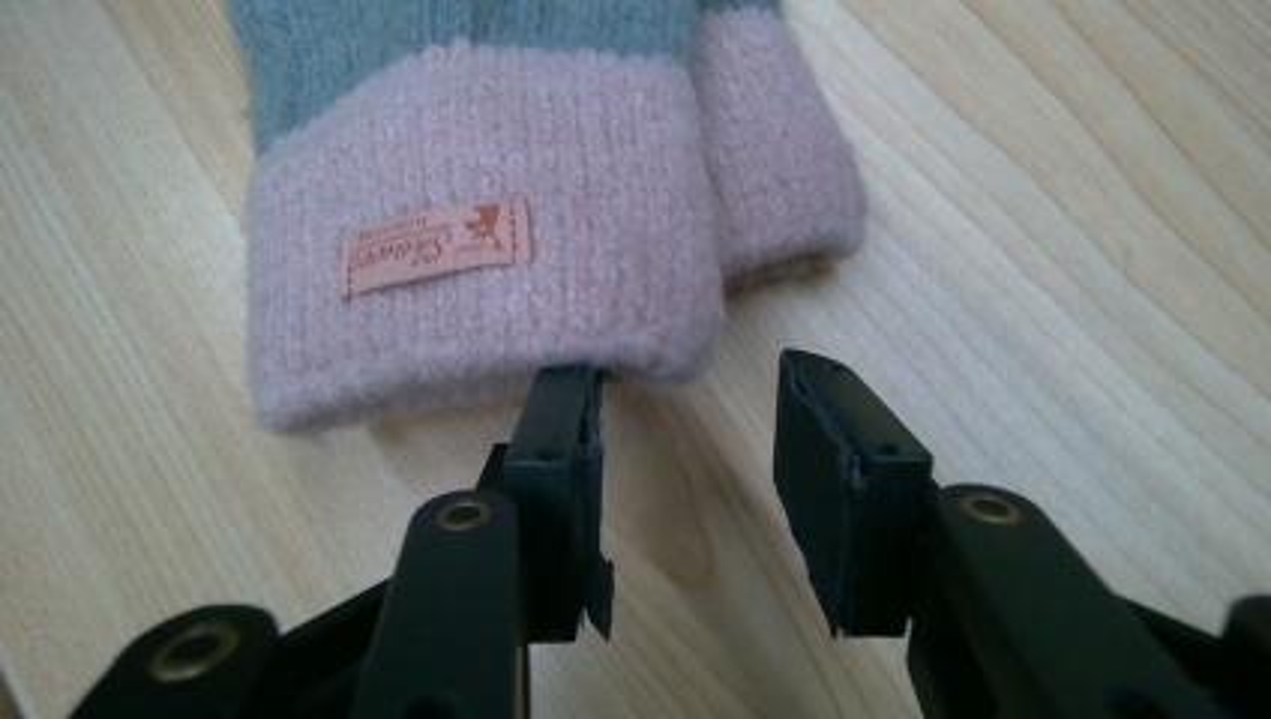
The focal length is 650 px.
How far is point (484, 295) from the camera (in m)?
0.103
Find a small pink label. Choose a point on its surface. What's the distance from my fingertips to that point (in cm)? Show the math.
Where the fingertips would meet: at (685, 397), depth ≈ 11.2 cm
Small pink label: at (457, 238), depth ≈ 10.5 cm
Ahead = object depth - fingertip depth = 10.5 - 11.2 = -0.7 cm
Right of the fingertips ≈ -3.7 cm
Down from the fingertips ≈ -2.6 cm
Straight-line distance = sqrt(ahead^2 + right^2 + down^2) = sqrt((-0.7)^2 + (-3.7)^2 + (-2.6)^2) = 4.6 cm
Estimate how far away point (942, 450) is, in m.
0.122
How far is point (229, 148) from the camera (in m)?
0.141
